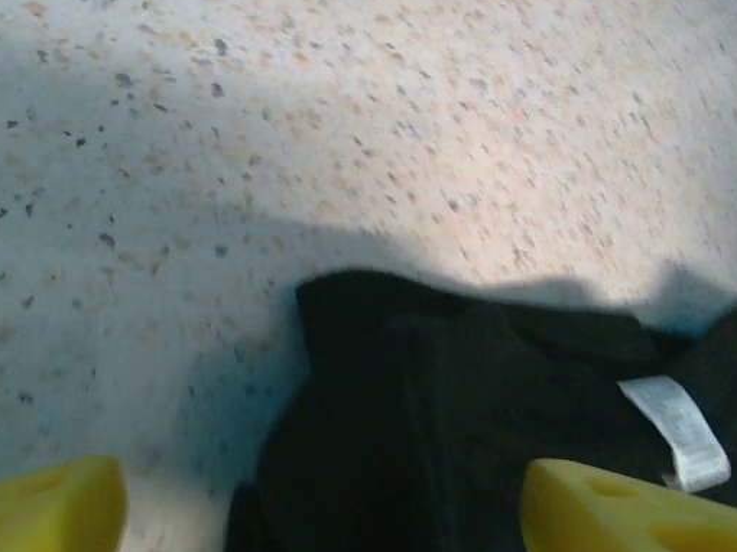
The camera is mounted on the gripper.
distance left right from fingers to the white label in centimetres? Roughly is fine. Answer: That's 9 cm to the right.
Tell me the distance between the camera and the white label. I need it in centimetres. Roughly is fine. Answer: Looks like 14 cm.
